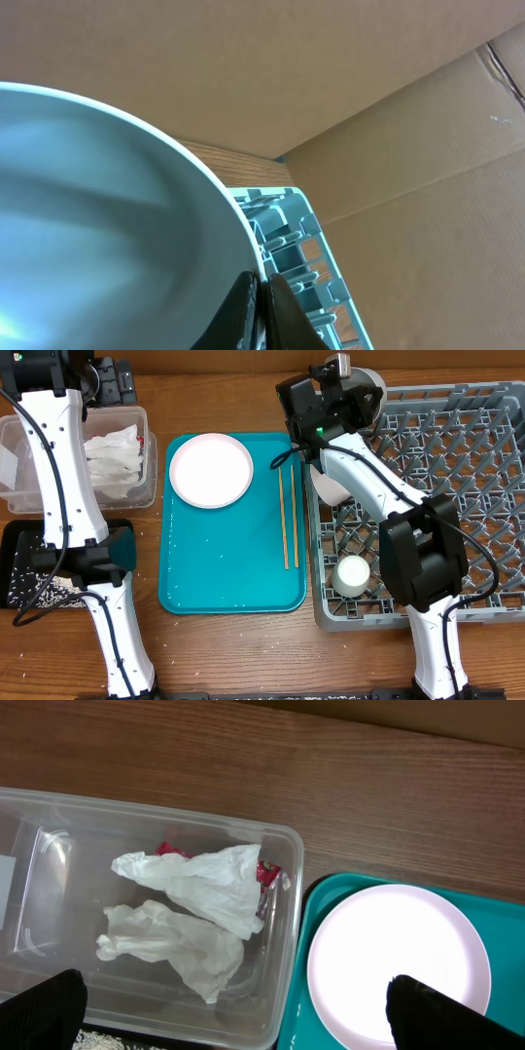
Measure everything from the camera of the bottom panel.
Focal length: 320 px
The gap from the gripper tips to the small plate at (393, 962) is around 30.6 cm.
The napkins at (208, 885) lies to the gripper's left.
